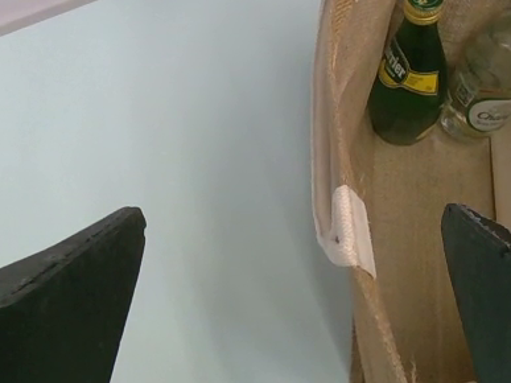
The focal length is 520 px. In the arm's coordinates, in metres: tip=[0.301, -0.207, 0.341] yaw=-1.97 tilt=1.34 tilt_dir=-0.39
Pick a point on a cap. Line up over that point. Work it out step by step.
Cap: pixel (423, 1)
Where the gripper would land: (320, 342)
Error right in the image: about 0.082 m
Error up in the image: about 0.200 m
Image right, in the arm's axes = (cos(yaw), sin(yaw)) = (cos(-1.97), sin(-1.97)) = (-0.389, -0.921)
Image up, in the arm's axes = (-sin(yaw), cos(yaw)) = (0.921, -0.389)
Move = error right * image right + error up * image up = 0.082 * (-0.389, -0.921) + 0.200 * (0.921, -0.389) = (0.152, -0.153) m
New position = tip + move = (0.301, -0.207) + (0.152, -0.153) = (0.453, -0.360) m
Distance to move = sqrt(0.152^2 + (-0.153)^2) = 0.216 m
Lined up before the move (within 0.02 m)? 0.216 >= 0.02, so no
